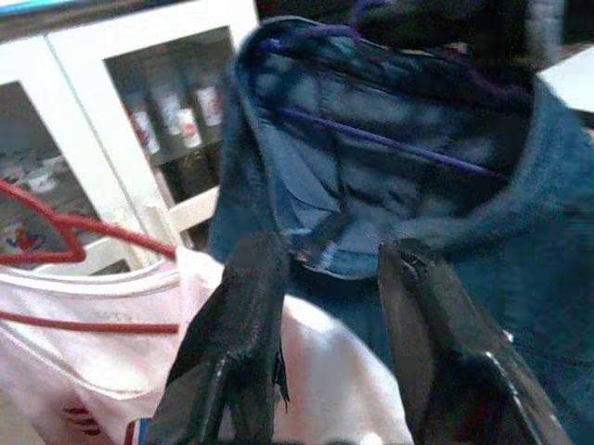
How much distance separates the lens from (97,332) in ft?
0.875

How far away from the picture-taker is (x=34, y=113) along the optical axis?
59.8 cm

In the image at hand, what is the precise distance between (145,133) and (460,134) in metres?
0.659

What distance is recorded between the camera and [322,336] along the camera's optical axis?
192 mm

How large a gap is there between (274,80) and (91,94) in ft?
1.562

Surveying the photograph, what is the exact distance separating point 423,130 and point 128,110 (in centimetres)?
61.7

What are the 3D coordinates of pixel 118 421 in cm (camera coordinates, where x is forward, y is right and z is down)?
(33.6, -16.4, 17.6)

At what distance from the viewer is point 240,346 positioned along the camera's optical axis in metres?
0.062

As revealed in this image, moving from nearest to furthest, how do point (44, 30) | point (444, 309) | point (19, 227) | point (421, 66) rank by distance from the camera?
point (444, 309)
point (421, 66)
point (44, 30)
point (19, 227)

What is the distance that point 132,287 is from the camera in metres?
0.234

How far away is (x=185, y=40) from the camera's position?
2.222 feet

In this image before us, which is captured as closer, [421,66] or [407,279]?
[407,279]

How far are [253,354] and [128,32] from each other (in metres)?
0.700

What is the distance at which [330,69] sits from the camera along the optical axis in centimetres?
27.5

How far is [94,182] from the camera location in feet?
2.211

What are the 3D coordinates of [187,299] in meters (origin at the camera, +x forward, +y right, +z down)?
(0.207, -0.063, 0.042)

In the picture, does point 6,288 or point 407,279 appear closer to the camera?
point 407,279

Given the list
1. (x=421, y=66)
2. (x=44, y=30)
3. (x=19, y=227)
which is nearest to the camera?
(x=421, y=66)

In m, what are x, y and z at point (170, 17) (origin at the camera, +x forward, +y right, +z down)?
(0.638, -0.225, -0.353)

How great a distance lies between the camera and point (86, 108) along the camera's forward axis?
623 mm

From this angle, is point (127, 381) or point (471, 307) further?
point (127, 381)

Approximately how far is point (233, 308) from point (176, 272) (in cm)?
15.3

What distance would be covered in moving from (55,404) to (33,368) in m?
0.059
